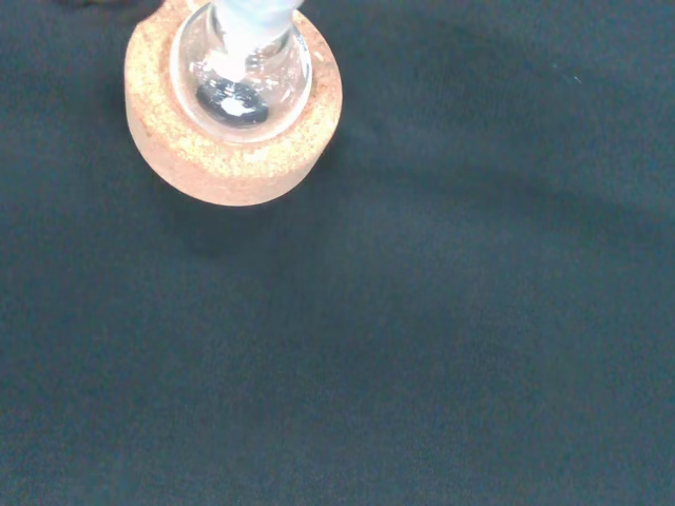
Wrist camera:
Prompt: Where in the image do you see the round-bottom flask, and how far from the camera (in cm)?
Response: (243,65), 21.6 cm

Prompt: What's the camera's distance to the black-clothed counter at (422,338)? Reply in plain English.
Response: The estimated depth of the black-clothed counter at (422,338) from the camera is 26.1 cm.

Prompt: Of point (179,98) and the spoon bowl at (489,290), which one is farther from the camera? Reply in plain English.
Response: I don't see the spoon bowl anywhere in the frame.

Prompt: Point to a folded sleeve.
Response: I can't spot any folded sleeve.

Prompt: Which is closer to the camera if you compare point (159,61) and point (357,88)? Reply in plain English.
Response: Comparing point (159,61) and point (357,88), the smaller distance from the camera belongs to point (159,61).

